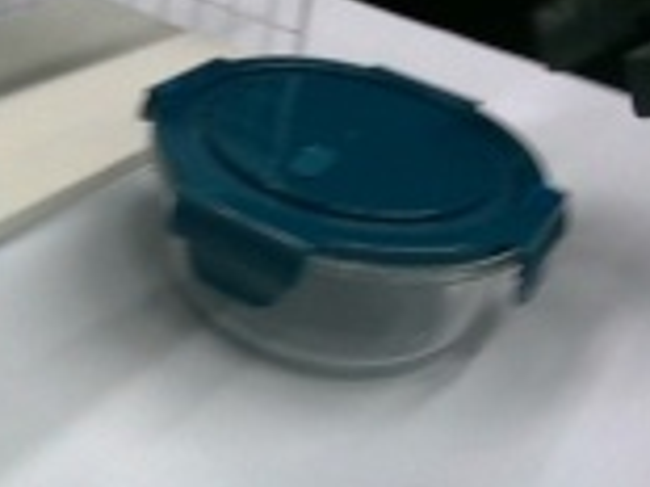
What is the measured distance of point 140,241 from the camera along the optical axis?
1.231 ft

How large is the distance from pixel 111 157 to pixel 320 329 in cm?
14.3

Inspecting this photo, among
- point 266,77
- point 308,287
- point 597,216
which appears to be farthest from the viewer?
point 597,216

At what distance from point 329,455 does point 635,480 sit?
10.4 cm

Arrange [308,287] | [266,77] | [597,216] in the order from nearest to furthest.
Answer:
[308,287], [266,77], [597,216]

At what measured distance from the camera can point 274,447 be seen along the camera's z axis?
296 mm

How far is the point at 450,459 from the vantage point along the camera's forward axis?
1.011ft

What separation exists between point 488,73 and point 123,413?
394 mm

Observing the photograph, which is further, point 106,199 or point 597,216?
point 597,216

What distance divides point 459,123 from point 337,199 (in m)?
0.091

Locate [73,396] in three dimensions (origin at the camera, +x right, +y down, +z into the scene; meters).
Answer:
(-0.083, 0.050, 0.295)

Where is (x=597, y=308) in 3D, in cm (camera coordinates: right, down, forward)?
(11.4, 2.7, 40.2)

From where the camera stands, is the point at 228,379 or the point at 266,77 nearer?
the point at 228,379

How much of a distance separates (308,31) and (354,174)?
322 mm

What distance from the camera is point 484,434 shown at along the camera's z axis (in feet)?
1.056

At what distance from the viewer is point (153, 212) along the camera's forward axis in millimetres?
395

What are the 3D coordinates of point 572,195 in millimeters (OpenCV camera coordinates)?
(125, -26, 484)

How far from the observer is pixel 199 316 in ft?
1.122

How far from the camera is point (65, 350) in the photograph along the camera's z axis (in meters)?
0.312

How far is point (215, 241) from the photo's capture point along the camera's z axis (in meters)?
0.285

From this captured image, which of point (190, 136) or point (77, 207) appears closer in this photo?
point (190, 136)

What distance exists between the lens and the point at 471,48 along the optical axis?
643mm
